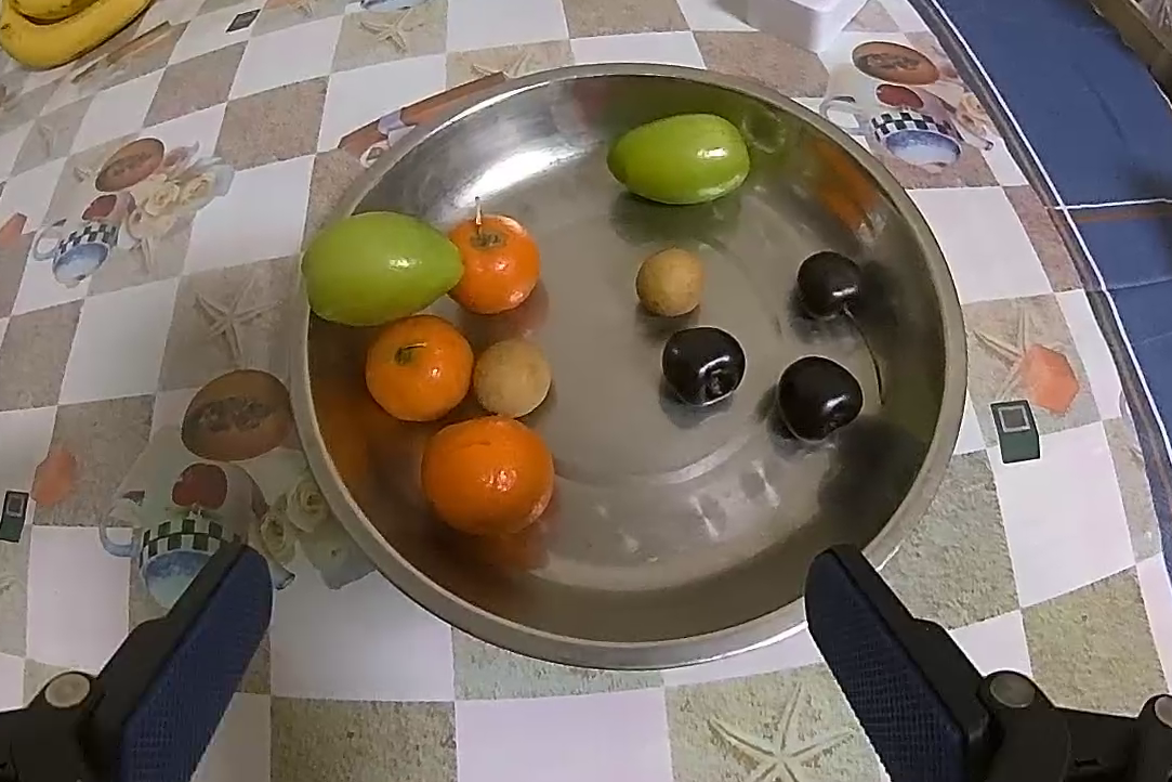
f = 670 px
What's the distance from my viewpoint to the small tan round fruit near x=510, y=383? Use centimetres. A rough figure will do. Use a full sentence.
From where the picture was taken, the small tan round fruit near x=510, y=383 is about 22 centimetres away.

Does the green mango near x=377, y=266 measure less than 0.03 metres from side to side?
no

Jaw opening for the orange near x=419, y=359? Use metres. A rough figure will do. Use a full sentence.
Width-wise, the orange near x=419, y=359 comes in at 0.04 metres.

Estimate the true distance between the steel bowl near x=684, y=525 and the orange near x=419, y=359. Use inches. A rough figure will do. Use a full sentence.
The direct distance between the steel bowl near x=684, y=525 and the orange near x=419, y=359 works out to 4 inches.

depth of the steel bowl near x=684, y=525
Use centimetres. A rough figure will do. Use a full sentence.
From the viewpoint of this photo, the steel bowl near x=684, y=525 is 21 centimetres away.

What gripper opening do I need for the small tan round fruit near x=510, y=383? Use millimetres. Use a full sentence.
In reality, the small tan round fruit near x=510, y=383 is 26 millimetres wide.

